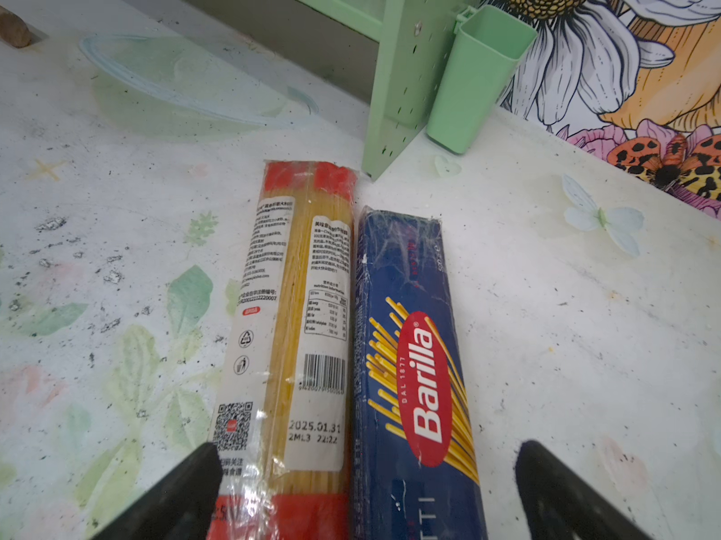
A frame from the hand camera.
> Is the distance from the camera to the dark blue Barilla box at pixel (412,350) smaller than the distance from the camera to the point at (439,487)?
No
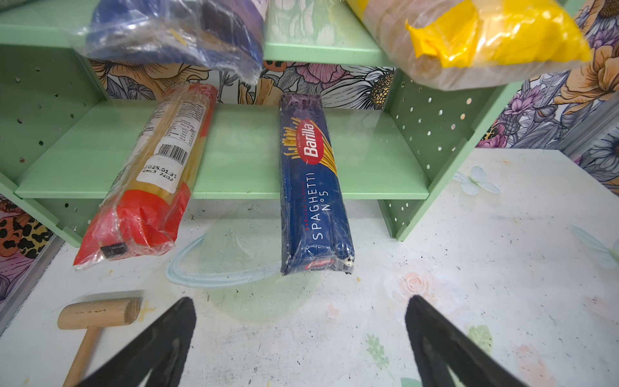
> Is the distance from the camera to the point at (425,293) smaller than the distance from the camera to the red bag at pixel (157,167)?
No
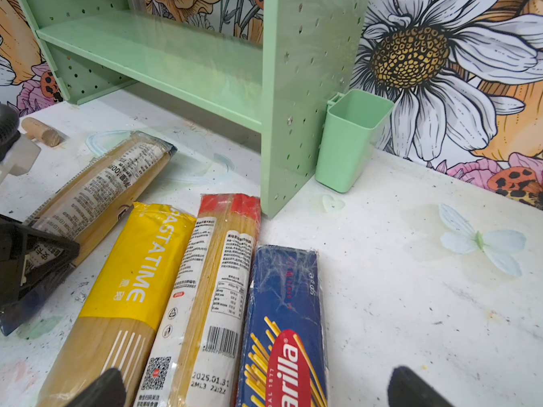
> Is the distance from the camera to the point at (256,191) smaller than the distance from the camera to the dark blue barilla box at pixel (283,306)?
No
